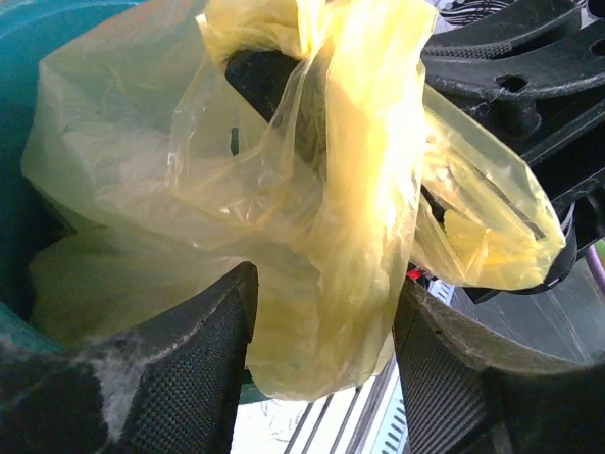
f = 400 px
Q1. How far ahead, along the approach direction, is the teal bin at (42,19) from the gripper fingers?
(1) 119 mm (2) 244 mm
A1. (1) 119 mm

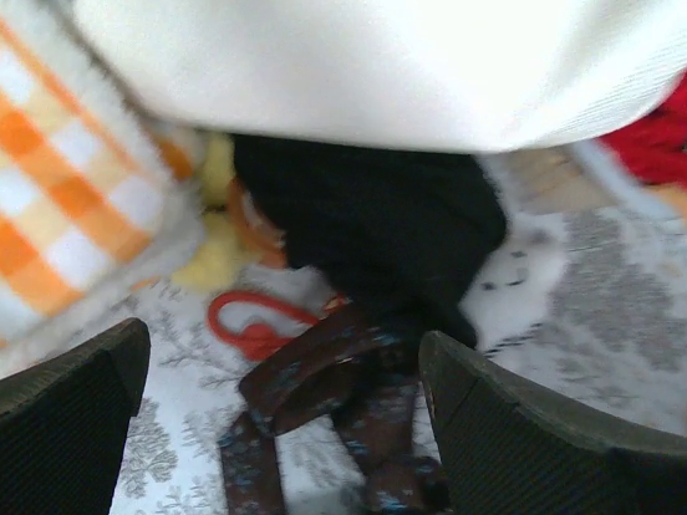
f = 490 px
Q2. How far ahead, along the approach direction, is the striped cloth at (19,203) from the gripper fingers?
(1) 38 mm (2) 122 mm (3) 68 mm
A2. (3) 68 mm

